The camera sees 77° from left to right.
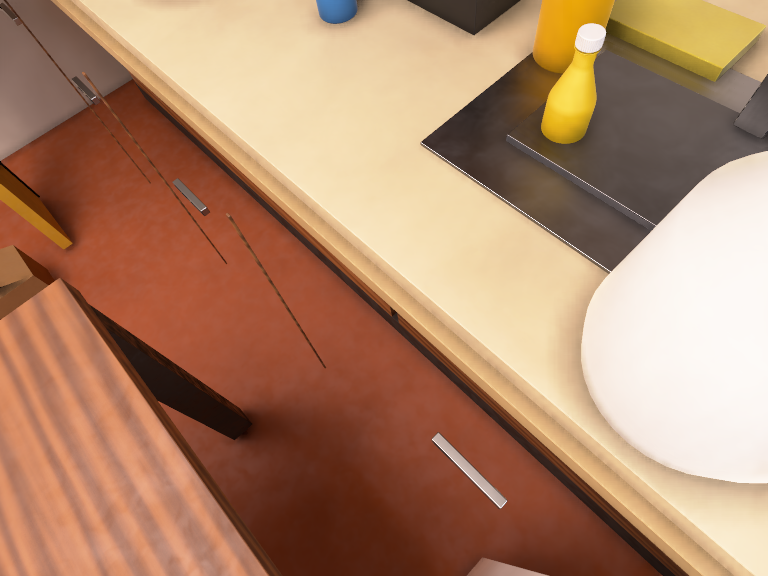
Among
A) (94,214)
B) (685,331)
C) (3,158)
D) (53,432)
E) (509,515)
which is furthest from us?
(3,158)

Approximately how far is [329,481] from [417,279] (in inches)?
39.07

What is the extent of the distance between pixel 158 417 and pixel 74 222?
5.355 feet

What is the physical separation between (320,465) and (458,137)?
42.02 inches

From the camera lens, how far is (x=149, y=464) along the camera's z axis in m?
0.645

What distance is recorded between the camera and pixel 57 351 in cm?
73.9

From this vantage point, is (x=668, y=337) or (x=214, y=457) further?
(x=214, y=457)

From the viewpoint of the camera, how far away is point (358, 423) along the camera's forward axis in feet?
4.790

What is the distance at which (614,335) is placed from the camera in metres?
0.426

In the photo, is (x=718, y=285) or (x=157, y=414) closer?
(x=718, y=285)

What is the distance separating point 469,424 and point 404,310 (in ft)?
2.984

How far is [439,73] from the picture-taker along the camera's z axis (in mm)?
769

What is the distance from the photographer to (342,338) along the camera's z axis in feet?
5.232

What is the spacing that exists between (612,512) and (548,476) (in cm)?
19.7

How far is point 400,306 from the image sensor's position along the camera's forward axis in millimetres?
630

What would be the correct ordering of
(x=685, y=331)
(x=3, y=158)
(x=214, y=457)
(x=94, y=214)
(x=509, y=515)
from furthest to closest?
(x=3, y=158), (x=94, y=214), (x=214, y=457), (x=509, y=515), (x=685, y=331)

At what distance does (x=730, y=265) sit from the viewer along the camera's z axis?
305 mm

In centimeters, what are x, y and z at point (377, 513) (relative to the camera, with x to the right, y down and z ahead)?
(-1.8, 62.3, 133.9)

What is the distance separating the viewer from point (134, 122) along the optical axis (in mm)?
2188

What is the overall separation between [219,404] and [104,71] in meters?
1.823

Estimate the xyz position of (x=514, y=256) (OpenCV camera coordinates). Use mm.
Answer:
(162, -39, 601)

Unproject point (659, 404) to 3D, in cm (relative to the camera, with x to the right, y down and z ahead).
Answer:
(22.4, 9.5, 39.4)
